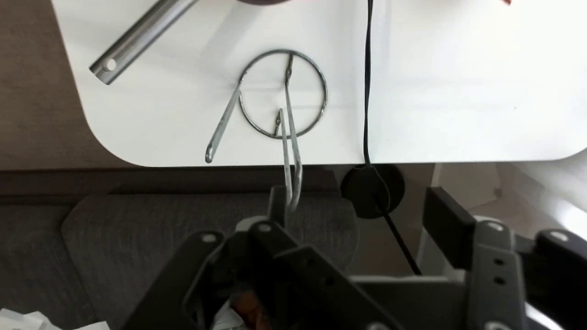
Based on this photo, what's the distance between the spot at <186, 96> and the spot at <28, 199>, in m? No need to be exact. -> Roughly 0.91m
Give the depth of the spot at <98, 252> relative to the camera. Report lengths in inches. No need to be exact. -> Roughly 37in
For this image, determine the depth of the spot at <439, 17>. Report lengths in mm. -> Roughly 441mm
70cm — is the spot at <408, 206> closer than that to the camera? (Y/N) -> N
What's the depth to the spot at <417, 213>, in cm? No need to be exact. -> Roughly 166cm
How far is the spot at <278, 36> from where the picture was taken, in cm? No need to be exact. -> Roughly 44cm
